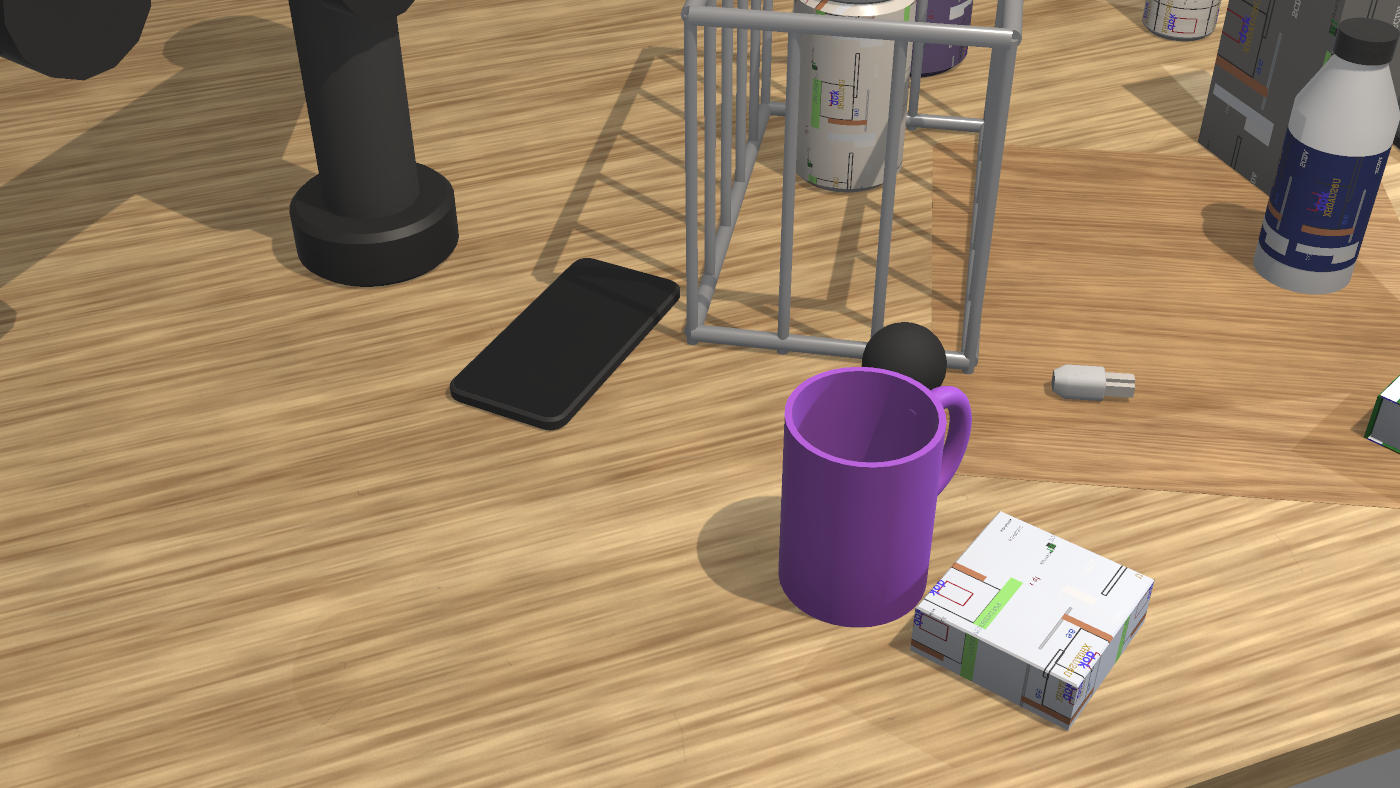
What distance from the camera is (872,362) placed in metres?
0.762

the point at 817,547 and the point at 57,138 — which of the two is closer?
the point at 817,547

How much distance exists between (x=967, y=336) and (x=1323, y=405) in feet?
0.604

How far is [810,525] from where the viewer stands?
636 millimetres

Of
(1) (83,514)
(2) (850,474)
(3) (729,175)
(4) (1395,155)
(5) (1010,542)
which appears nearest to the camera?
(2) (850,474)

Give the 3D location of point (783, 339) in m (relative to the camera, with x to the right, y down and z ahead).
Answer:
(0.044, -0.029, 0.812)

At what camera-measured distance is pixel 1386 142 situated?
809 mm

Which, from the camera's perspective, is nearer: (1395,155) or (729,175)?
(729,175)

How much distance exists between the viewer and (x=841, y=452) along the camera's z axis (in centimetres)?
68.2

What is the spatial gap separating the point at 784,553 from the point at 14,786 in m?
0.322

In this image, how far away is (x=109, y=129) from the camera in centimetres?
102.1

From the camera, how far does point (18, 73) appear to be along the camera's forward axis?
1.088 metres

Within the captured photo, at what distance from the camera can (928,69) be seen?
107.0 cm

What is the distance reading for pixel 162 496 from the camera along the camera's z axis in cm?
72.9

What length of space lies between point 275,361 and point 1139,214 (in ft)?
1.690

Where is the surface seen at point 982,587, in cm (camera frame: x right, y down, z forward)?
(11.8, 8.1, 64.1)

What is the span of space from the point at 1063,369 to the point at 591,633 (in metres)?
0.289
